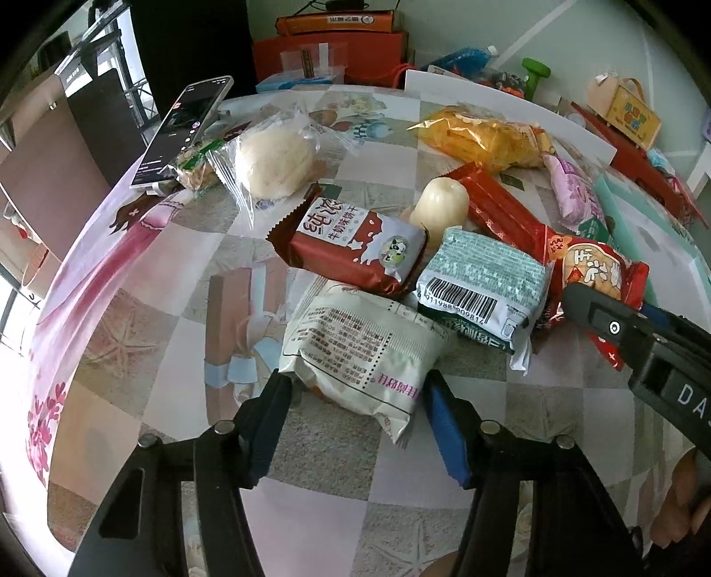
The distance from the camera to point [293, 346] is 11.3 centimeters.
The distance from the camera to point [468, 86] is 28.6 centimeters.
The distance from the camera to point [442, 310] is 11.6 centimeters.
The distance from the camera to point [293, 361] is 10.8 centimeters.
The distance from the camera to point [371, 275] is 12.7 centimeters.
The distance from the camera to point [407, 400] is 10.3 centimeters.
